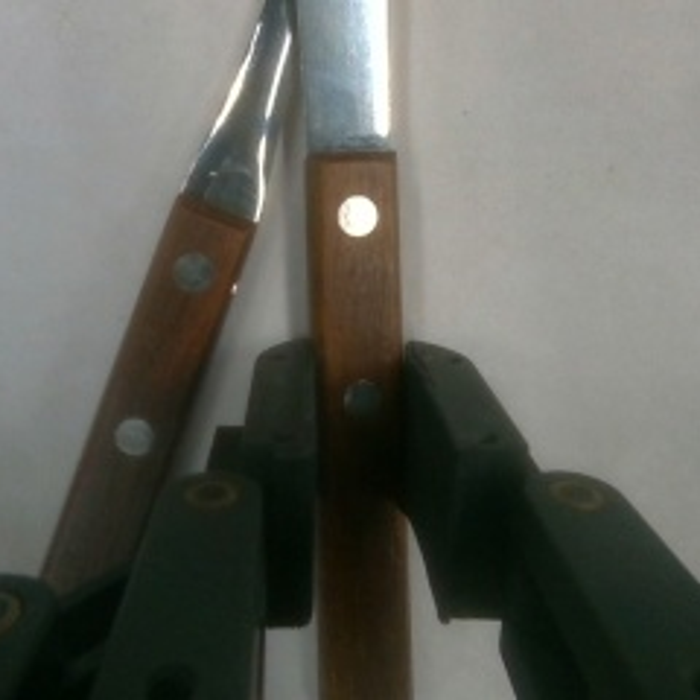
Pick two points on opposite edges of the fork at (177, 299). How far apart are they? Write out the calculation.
Physical size: about 1.3 cm
Opposite edges: (144, 287), (223, 316)
Apparent size = sqrt((223 - 144)^2 + (316 - 287)^2) = 84 px
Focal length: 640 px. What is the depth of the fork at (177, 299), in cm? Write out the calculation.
Depth = focal length * physical size / apparent size = 640 * 1.3 / 84 = 9.9 cm
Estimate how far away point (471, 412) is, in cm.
7.4
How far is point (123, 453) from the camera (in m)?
0.10
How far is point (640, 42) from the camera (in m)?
0.11
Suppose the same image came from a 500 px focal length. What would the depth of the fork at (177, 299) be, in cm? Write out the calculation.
Depth = focal length * physical size / apparent size = 500 * 1.3 / 84 = 7.7 cm
